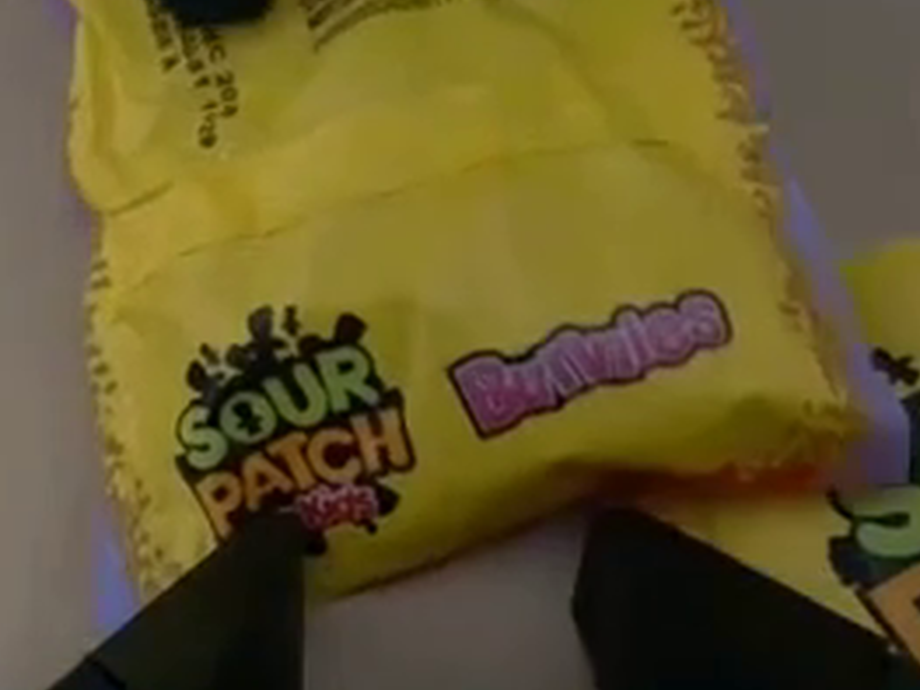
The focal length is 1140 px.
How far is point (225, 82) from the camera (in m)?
0.111
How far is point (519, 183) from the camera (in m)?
0.102
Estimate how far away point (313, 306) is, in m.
0.102
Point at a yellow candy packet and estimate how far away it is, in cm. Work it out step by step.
Position in the image: (449, 288)
Edge pixels: (92, 283), (764, 130)
Span in pixels = √((764 - 92)² + (283 - 130)²) = 689 px
Actual span ≈ 6.6 cm
Distance = focal length × actual span / span in pixels = 1140 × 6.6 / 689 = 10.9 cm
